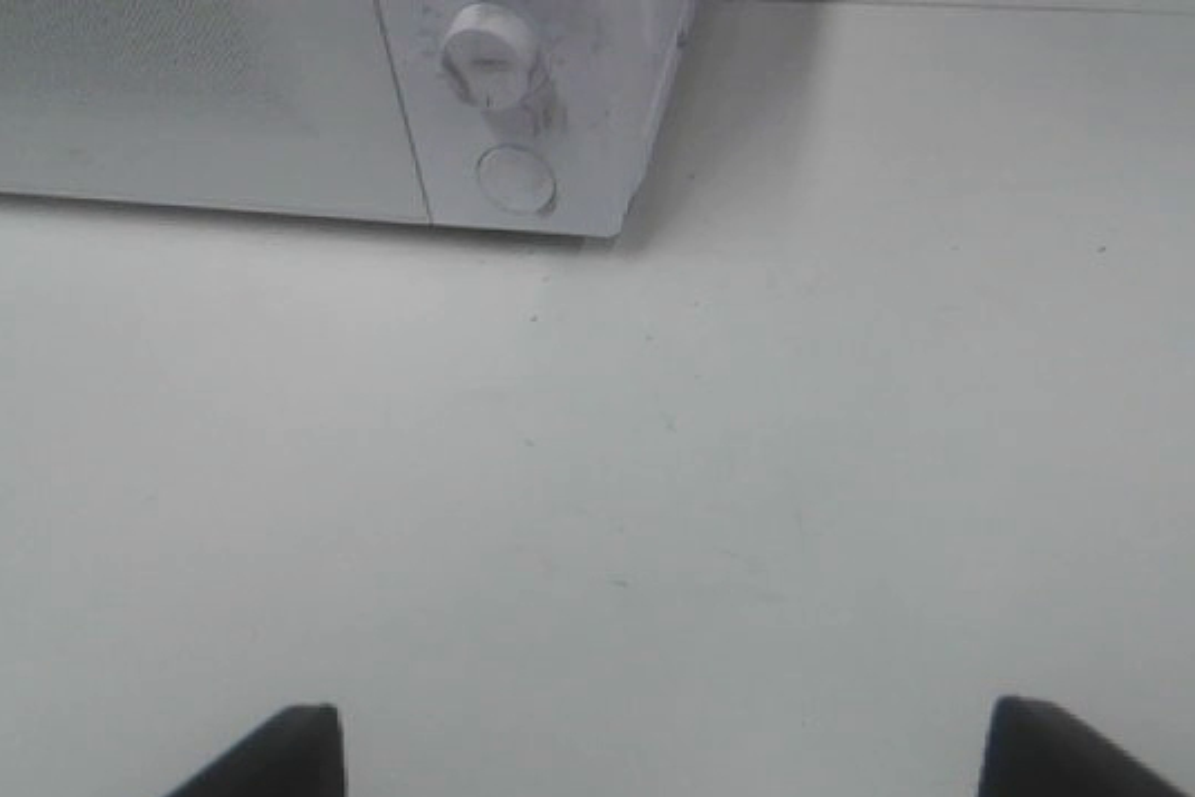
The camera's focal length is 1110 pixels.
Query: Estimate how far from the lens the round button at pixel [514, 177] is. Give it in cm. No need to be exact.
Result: 50 centimeters
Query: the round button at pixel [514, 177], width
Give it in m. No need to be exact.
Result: 0.03 meters
